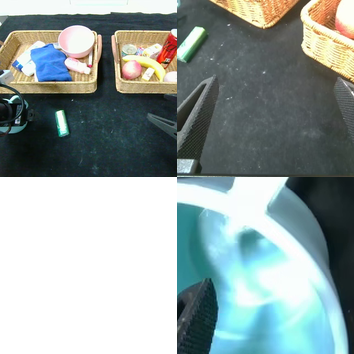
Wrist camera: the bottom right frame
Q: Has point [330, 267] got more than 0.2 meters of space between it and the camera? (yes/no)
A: no
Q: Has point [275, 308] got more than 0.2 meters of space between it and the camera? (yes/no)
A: no
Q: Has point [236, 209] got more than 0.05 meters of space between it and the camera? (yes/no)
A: yes
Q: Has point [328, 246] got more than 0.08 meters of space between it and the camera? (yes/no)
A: yes
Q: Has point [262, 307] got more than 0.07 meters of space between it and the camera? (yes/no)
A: yes
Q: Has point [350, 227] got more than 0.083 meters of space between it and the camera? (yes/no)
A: yes
